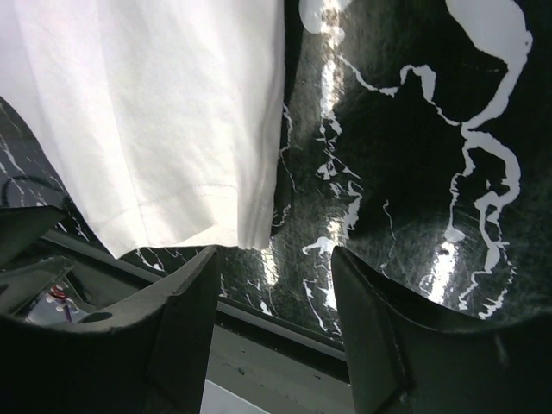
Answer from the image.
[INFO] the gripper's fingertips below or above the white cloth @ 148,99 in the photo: Below
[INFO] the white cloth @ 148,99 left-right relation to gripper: Left
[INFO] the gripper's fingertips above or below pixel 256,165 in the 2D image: Below
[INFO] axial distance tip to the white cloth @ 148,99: 0.058 metres
